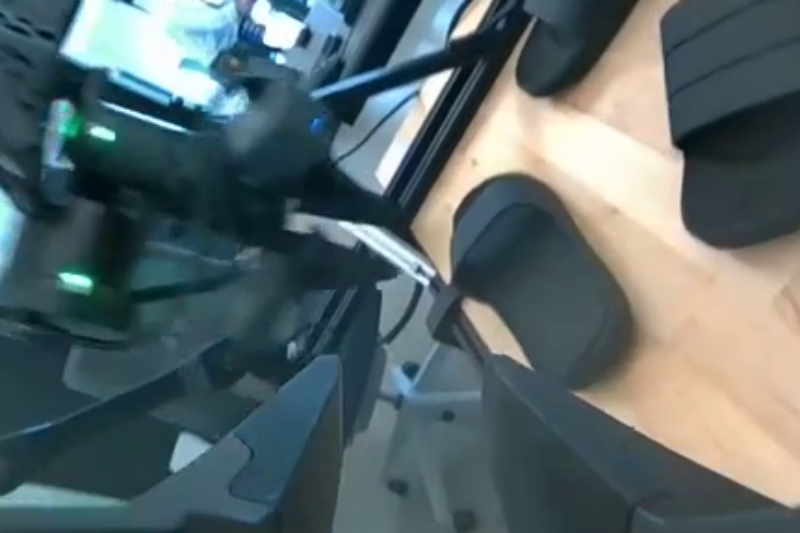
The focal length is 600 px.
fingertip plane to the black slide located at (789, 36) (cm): 20.6
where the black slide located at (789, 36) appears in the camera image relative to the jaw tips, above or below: above
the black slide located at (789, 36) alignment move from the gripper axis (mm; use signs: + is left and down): [-192, -61]
